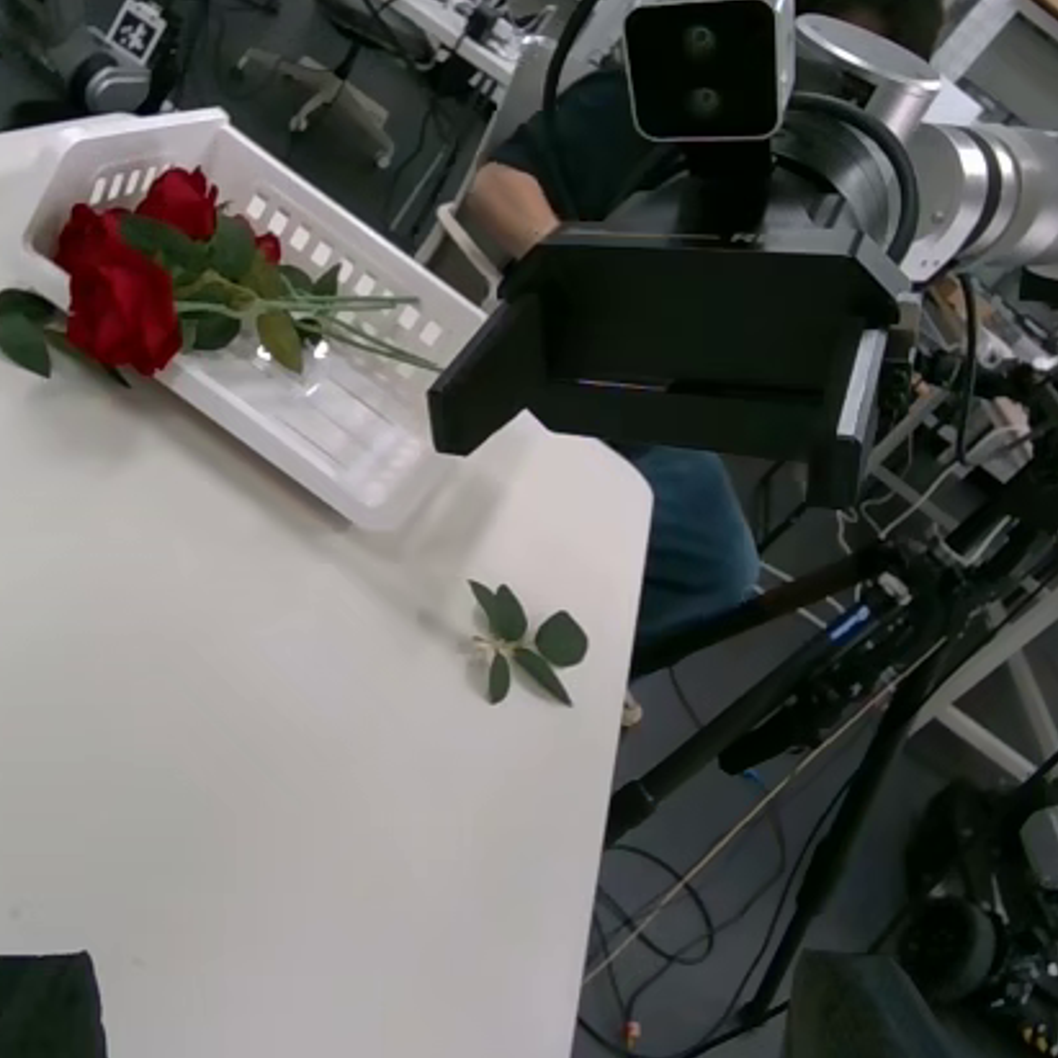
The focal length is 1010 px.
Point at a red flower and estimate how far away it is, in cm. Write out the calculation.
Pixel: (178, 199)
Endpoints: (152, 183), (215, 212)
Size in the image = √((215 - 152)² + (212 - 183)²) = 69 px
Physical size ≈ 5.1 cm
Distance = focal length × physical size / size in the image = 1010 × 5.1 / 69 = 74.7 cm
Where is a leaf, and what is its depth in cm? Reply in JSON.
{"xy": [559, 639], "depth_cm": 79.5}
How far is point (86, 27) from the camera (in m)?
2.164
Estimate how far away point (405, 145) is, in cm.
408.7
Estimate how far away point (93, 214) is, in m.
0.730
